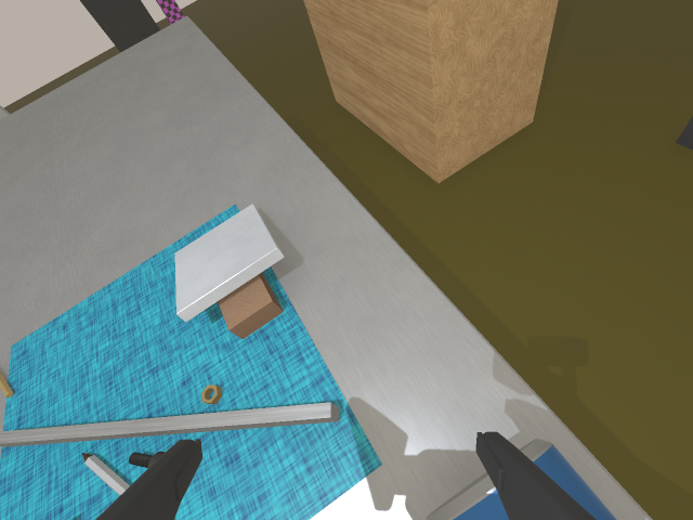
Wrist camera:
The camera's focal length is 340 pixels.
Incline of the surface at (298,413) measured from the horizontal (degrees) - 0 deg
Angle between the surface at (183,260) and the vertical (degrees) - 74 deg
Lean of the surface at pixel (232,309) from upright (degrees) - 90 deg
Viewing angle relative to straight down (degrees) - 36 deg
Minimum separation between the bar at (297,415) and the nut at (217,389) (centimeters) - 0.9 cm
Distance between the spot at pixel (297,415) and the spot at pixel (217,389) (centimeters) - 7.8 cm
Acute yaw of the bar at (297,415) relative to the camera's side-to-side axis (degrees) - 2 deg
